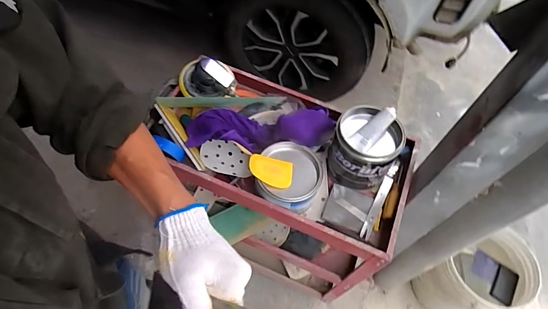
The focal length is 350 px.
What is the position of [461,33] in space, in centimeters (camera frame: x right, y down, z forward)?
(75.2, -48.4, 140.8)

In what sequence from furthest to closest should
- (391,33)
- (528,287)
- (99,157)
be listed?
1. (391,33)
2. (528,287)
3. (99,157)

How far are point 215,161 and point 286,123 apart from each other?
0.201 m

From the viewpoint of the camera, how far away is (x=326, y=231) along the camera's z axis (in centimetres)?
76.8

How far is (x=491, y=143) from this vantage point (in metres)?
0.621

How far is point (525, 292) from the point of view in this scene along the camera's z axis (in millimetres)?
1177

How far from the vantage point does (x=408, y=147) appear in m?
0.925

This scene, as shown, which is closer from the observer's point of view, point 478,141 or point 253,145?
point 478,141

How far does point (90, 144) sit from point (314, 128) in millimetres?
603

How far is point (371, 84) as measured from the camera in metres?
2.076

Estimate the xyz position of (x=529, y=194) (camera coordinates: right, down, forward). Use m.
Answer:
(0.514, 0.081, 0.704)

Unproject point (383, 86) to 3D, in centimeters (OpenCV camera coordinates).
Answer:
(64.3, -40.1, 206.2)

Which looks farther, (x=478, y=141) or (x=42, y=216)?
(x=478, y=141)

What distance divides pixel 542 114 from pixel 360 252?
1.393 ft

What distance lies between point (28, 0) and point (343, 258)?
3.212ft

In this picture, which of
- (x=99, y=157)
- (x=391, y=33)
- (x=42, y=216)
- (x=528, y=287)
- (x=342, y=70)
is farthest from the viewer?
(x=342, y=70)

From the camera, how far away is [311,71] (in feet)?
5.454

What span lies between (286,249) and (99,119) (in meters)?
0.818

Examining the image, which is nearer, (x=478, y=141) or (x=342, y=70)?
(x=478, y=141)

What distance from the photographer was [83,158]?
1.195 feet

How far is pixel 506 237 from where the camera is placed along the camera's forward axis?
4.123ft

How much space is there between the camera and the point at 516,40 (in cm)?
57.9

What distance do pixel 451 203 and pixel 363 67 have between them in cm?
90.9
